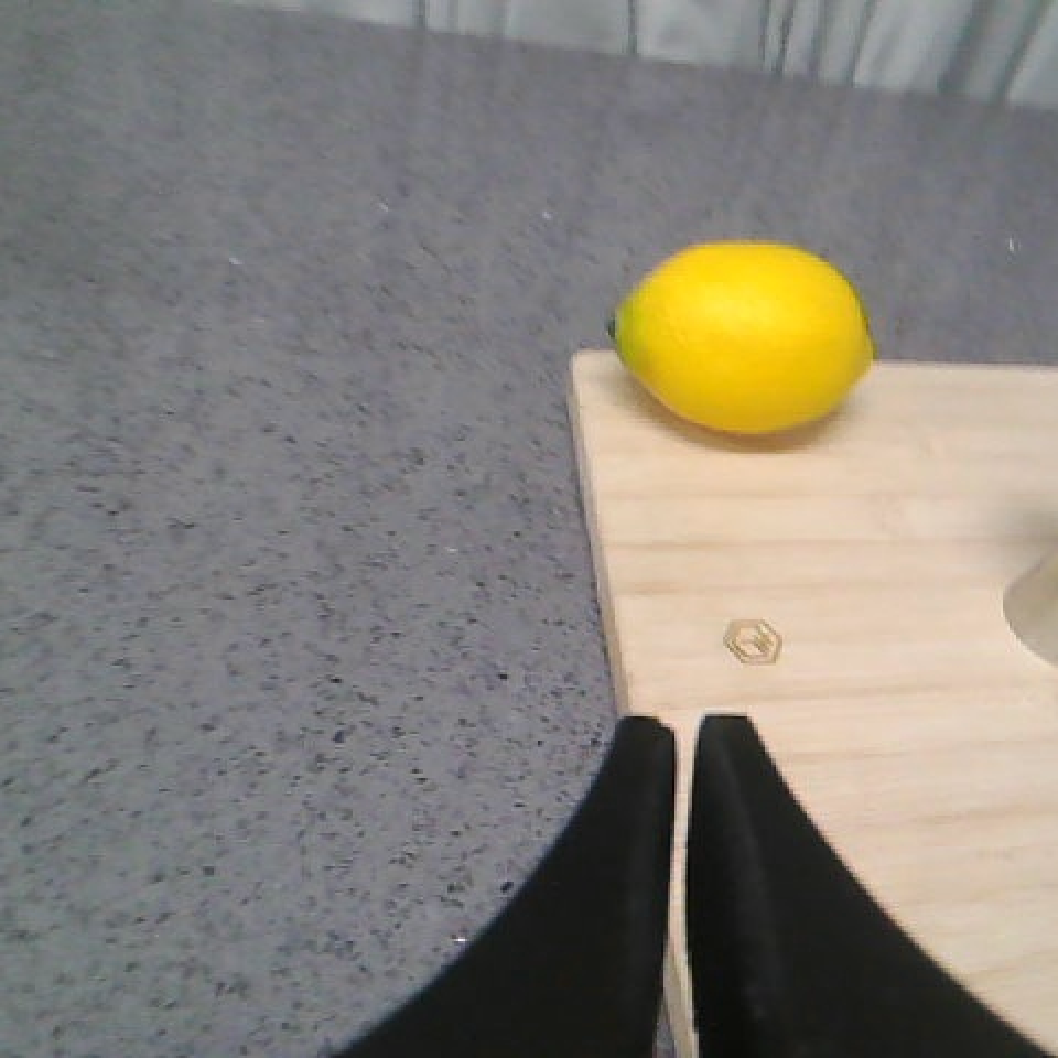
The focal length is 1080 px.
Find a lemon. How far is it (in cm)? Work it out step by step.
Pixel: (743, 336)
Opposite edges: (671, 258), (825, 412)
Size in the image = √((825 − 671)² + (412 − 258)²) = 218 px
Real size ≈ 7.3 cm
Distance = focal length × real size / size in the image = 1080 × 7.3 / 218 = 36.2 cm
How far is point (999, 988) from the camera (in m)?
0.26
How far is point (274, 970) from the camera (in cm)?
24.6
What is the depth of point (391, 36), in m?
0.60
